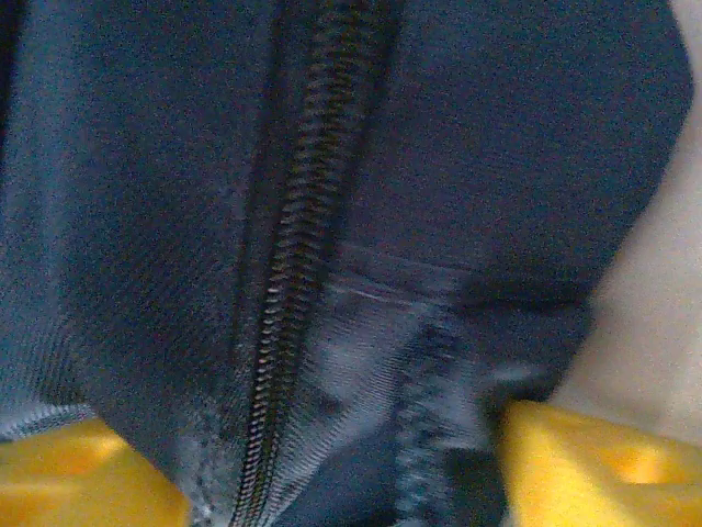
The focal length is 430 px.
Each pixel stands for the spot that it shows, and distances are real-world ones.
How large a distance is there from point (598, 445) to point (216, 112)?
0.084 m

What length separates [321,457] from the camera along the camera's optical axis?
0.097 metres

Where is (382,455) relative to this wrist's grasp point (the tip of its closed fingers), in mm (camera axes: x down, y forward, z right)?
(9, 1, 6)

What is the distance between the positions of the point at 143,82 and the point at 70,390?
5.7cm

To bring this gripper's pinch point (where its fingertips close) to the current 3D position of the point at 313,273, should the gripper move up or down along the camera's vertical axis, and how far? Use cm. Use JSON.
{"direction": "up", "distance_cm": 3.2}

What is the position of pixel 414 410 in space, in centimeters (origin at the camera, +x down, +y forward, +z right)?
(3.1, 8.9, 1.4)

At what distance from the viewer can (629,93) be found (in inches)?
3.10

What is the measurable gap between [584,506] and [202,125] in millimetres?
86

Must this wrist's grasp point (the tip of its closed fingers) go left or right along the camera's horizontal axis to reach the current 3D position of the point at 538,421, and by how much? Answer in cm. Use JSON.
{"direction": "right", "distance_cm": 3.4}

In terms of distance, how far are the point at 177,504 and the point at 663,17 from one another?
126 millimetres

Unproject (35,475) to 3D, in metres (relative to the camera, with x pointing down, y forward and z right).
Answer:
(0.031, 0.061, -0.045)

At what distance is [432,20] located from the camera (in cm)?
7.1

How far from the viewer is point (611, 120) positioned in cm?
8.0

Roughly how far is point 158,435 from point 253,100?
0.060m

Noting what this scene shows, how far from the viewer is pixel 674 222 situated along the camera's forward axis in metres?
0.081

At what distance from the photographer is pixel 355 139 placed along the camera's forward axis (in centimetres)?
7.5

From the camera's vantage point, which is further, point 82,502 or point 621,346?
point 621,346

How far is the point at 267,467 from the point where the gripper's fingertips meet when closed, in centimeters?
2.2

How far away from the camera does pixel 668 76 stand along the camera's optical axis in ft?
0.257

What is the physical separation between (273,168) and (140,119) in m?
0.024

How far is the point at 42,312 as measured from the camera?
0.077 meters

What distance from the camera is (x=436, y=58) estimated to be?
7.2 centimetres

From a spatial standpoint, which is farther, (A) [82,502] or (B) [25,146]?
(B) [25,146]

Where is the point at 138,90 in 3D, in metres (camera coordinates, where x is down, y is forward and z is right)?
(-0.029, 0.071, -0.035)

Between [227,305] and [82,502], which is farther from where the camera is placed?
[227,305]
